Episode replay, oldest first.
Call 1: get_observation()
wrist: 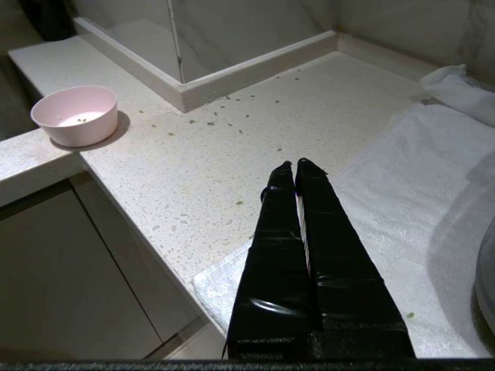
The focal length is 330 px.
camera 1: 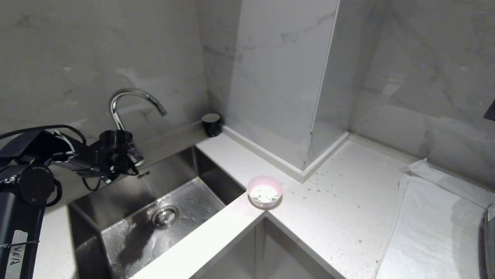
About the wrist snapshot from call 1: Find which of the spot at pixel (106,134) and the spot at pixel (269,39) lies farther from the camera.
The spot at pixel (269,39).
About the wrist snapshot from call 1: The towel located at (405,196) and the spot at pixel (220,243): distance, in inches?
Approx. 9.1 inches.
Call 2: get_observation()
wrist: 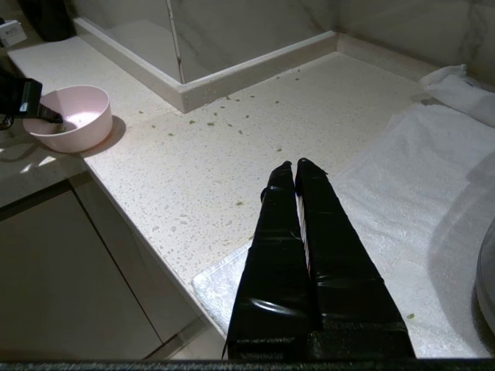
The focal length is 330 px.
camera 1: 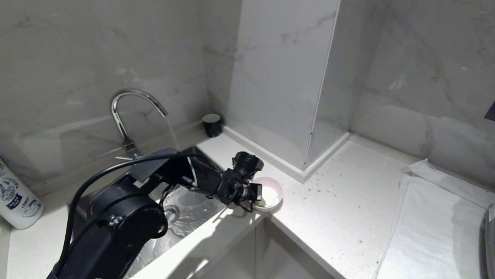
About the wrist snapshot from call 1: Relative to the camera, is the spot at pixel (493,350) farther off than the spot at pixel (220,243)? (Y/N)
N.
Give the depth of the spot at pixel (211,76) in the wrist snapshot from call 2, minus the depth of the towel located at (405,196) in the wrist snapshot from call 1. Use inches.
6.8 inches.
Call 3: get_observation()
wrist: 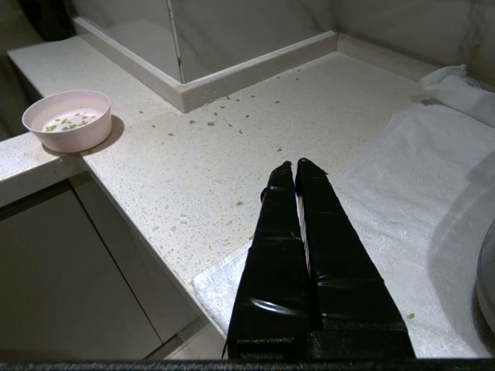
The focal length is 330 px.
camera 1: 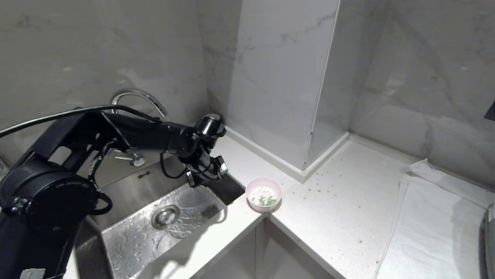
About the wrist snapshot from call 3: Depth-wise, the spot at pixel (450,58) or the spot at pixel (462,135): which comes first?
The spot at pixel (462,135).
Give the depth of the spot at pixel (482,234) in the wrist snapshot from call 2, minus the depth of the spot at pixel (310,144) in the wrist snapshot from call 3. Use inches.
-5.4 inches.
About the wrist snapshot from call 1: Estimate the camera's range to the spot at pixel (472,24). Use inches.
Approx. 20.4 inches.
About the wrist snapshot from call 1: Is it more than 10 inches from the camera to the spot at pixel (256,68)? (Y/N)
Y.
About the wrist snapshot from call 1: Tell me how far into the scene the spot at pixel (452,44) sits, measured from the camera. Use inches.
Approx. 21.9 inches.
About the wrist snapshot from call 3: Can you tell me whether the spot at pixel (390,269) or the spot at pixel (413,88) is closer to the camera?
The spot at pixel (390,269).
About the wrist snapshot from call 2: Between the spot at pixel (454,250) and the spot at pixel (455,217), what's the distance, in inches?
Approx. 2.0 inches.
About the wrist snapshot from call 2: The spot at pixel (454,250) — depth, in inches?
Approx. 13.5 inches.
